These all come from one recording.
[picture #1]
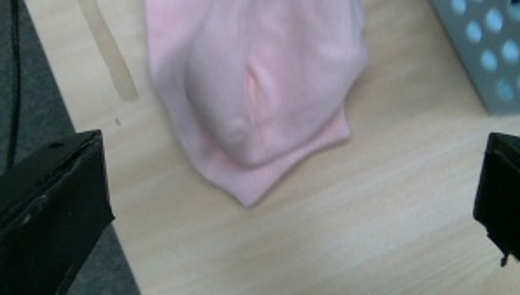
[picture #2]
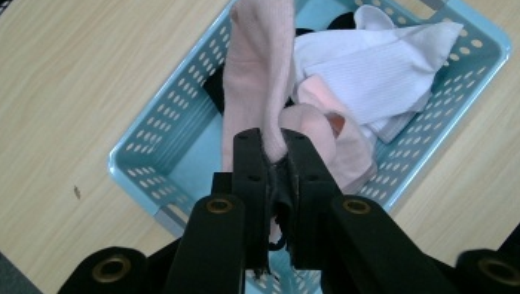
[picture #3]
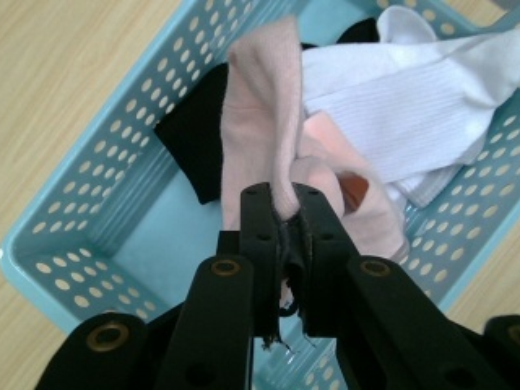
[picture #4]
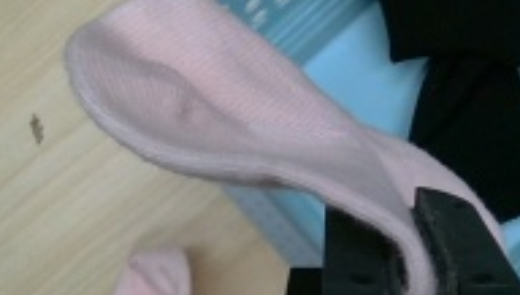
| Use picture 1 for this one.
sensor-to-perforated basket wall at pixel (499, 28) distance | 15.5 centimeters |
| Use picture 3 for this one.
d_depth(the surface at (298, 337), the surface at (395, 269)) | 19.1 centimeters |
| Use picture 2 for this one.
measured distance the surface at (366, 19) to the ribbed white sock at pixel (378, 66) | 5.1 centimeters |
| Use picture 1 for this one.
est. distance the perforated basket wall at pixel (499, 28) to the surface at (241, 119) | 12.1 centimeters |
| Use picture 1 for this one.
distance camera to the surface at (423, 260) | 19.3 centimeters |
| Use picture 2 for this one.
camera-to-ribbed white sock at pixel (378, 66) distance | 31.2 centimeters |
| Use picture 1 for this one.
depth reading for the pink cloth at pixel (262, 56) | 19.4 centimeters |
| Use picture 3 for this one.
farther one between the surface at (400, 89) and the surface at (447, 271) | The surface at (400, 89) |
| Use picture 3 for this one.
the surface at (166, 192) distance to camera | 27.0 centimeters |
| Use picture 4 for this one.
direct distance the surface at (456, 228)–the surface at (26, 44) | 29.7 centimeters |
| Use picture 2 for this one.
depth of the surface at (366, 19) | 32.5 centimeters |
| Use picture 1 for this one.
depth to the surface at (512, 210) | 8.0 centimeters |
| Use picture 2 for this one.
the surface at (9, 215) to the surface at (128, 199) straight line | 14.4 centimeters |
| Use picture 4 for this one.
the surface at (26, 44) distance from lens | 33.9 centimeters |
